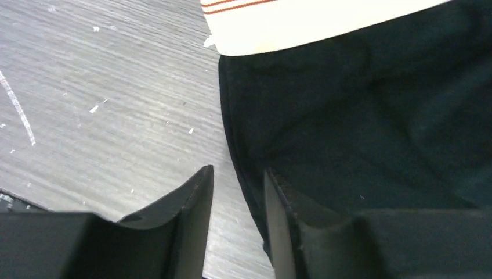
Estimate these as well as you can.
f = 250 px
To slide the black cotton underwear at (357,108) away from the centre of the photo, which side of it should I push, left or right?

Left

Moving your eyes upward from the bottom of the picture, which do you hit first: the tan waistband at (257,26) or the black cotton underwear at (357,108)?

The black cotton underwear

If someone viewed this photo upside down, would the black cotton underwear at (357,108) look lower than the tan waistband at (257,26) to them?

No

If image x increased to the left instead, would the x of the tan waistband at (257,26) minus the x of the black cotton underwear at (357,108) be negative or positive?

Positive

